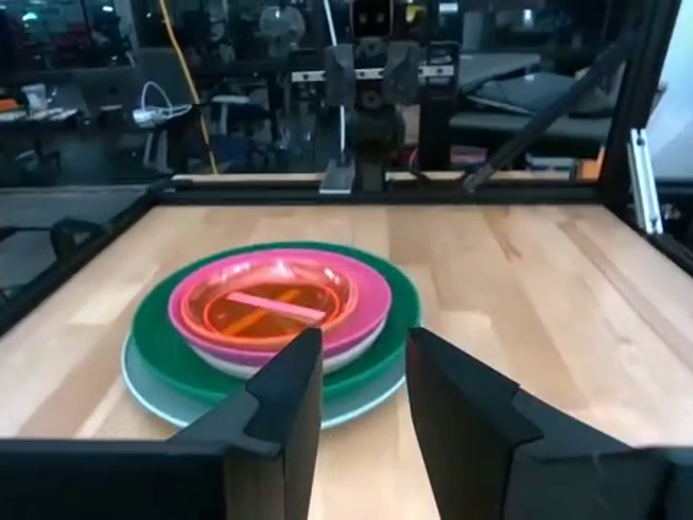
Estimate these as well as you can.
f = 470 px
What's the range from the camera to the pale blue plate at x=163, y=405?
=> ~33 centimeters.
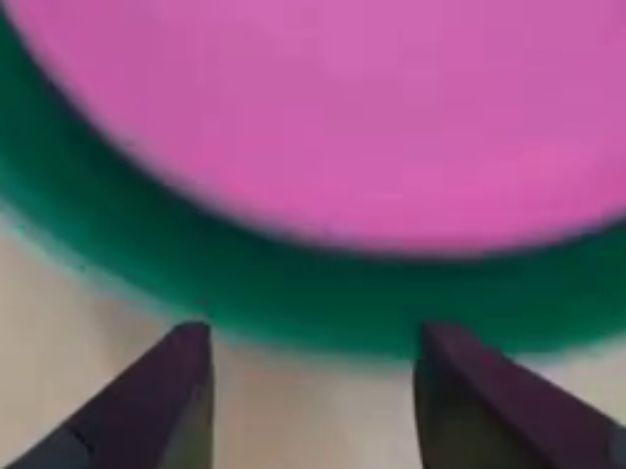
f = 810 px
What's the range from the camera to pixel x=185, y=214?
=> ~17 centimeters.
